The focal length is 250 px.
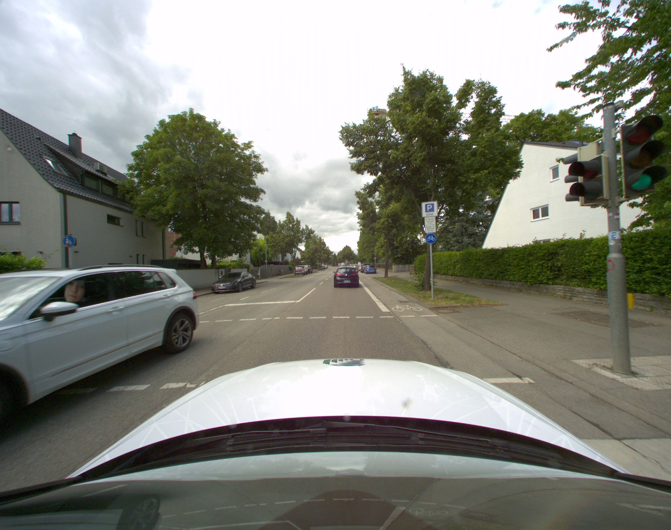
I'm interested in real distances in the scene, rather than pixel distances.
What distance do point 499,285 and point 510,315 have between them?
6.57m

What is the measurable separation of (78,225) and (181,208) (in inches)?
238

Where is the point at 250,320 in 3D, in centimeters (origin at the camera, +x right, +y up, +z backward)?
(-258, -161, -718)

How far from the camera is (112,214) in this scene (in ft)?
58.7

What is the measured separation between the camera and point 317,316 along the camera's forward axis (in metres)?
7.43

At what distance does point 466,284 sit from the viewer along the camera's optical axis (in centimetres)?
1523

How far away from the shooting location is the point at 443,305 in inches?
331

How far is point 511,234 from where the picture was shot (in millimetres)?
23680

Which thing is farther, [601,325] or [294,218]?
[294,218]

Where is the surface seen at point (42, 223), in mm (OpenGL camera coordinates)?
(-16435, 2189, -13848)

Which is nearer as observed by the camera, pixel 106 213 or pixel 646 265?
pixel 646 265

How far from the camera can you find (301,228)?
1664 inches

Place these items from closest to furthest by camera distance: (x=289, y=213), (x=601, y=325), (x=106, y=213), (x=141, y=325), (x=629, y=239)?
(x=141, y=325), (x=601, y=325), (x=629, y=239), (x=106, y=213), (x=289, y=213)

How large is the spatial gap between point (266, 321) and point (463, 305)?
632 cm

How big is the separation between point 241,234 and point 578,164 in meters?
21.4

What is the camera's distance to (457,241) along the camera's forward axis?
99.7ft

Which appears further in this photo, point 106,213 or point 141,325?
point 106,213

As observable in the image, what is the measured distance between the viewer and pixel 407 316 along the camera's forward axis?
23.8ft

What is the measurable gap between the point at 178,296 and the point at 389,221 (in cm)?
1937

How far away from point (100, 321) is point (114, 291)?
0.53 metres

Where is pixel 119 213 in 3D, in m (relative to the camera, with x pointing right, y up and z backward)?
(-16.35, 3.63, -18.61)

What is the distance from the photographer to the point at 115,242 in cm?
1811

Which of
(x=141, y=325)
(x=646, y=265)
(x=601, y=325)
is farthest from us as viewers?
(x=646, y=265)
